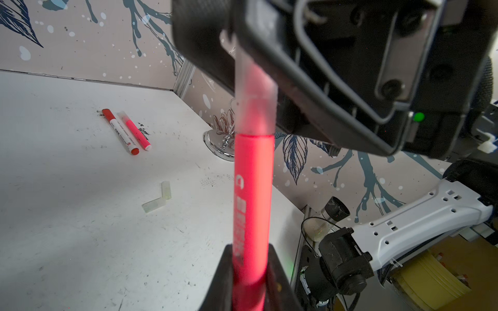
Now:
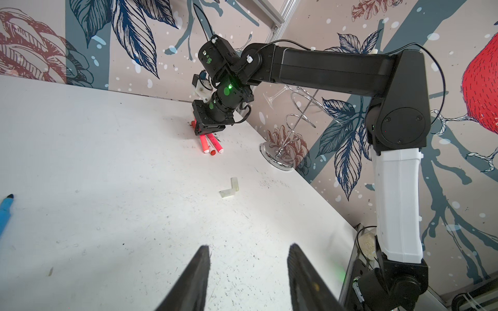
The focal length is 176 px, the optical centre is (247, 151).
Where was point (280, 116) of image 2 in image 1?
[226, 100]
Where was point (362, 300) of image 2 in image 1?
[308, 292]
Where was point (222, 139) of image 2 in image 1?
[152, 131]
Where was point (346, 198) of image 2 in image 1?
[294, 183]
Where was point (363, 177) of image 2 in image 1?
[309, 161]
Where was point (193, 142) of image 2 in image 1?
[104, 139]
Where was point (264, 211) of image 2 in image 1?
[206, 217]
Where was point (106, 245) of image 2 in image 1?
out of view
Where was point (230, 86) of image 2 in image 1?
moved
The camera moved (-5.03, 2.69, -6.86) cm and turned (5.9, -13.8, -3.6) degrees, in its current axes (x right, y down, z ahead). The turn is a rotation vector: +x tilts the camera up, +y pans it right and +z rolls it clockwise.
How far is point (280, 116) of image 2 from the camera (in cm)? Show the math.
In image 1: (226, 100)
Lens distortion: small
Without the rotation = (226, 100) rotated by (-5.9, 13.8, 3.6) degrees = (271, 119)
Disparity in x = 271 - 280 = -9 px, too small to triangulate
Depth by eye ~ 81.5 cm
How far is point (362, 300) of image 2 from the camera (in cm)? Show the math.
In image 1: (308, 292)
Lens distortion: small, but non-square pixels can throw off triangulation
Depth by eye ~ 35.7 cm
